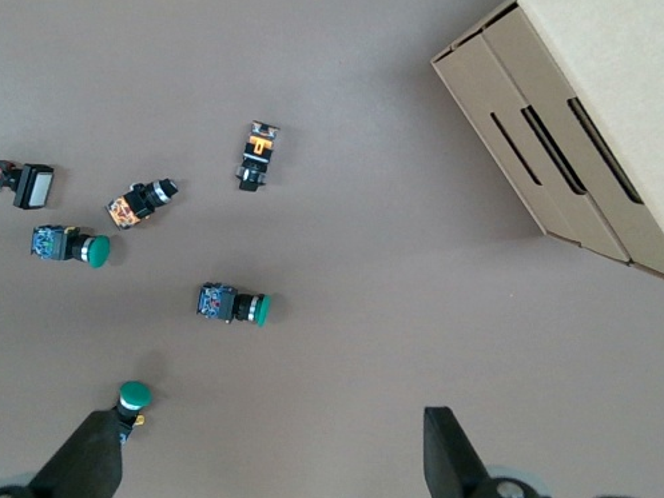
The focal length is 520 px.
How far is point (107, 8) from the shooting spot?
54.4cm

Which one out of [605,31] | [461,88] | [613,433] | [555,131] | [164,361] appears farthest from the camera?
[613,433]

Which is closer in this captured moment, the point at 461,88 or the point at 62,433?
the point at 461,88

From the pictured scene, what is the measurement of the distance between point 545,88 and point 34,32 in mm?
530

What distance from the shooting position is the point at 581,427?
0.667m

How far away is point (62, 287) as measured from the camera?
1.984ft

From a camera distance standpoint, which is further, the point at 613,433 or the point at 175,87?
the point at 613,433

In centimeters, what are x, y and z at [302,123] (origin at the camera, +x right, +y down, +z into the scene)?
(-3.4, -14.2, 57.8)

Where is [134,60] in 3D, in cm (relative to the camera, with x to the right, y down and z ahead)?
(-22.1, -21.0, 55.7)

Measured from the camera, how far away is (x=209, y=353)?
628 millimetres

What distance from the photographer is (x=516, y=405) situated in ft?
2.158

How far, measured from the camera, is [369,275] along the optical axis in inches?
24.29

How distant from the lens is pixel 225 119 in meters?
0.574

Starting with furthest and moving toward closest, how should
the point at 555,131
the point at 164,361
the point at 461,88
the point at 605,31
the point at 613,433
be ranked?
the point at 613,433 > the point at 164,361 > the point at 461,88 > the point at 555,131 > the point at 605,31

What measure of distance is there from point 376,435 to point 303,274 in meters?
0.227

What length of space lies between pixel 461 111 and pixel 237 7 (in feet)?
0.900

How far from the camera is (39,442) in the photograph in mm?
643

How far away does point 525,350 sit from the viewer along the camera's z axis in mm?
644

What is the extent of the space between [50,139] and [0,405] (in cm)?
34.1

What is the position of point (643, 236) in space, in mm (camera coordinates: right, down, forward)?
(231, -9, 394)

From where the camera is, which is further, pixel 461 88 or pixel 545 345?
pixel 545 345

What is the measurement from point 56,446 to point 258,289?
0.334 metres

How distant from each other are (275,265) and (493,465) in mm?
378
